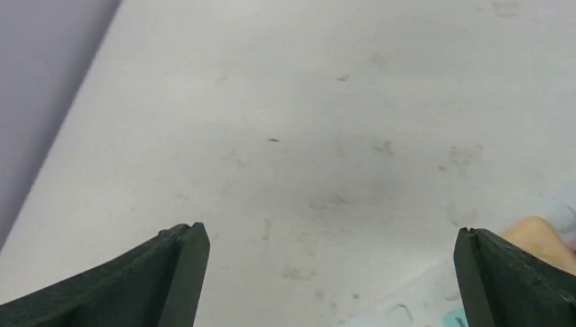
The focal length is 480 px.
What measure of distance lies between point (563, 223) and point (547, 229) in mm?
61

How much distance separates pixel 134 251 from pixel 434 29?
1.281ft

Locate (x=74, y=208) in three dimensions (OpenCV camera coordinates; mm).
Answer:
(-266, 57, 637)

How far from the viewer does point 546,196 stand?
32.5 centimetres

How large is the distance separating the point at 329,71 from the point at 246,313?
0.806ft

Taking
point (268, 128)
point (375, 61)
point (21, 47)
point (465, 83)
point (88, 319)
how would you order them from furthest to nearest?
point (21, 47) → point (268, 128) → point (375, 61) → point (465, 83) → point (88, 319)

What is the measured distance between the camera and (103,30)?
2.578ft

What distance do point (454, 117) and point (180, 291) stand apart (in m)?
0.318

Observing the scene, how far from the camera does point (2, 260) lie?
68.0cm

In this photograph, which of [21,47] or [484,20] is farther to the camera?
[21,47]

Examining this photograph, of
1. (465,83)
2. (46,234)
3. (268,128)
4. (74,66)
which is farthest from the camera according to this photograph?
(74,66)

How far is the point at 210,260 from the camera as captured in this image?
18.75 inches

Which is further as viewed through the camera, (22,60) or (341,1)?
(22,60)

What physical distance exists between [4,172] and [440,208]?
602mm

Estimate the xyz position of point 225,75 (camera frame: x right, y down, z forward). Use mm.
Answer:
(-70, -103, 578)

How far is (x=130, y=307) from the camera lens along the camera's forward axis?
0.101 m

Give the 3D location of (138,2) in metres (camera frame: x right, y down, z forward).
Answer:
(-0.224, -0.243, 0.765)

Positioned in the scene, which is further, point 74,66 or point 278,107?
point 74,66

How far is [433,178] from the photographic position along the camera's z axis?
0.380 m

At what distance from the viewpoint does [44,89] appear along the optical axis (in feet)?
2.386

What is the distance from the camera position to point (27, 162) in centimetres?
71.9

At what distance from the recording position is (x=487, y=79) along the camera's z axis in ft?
1.272
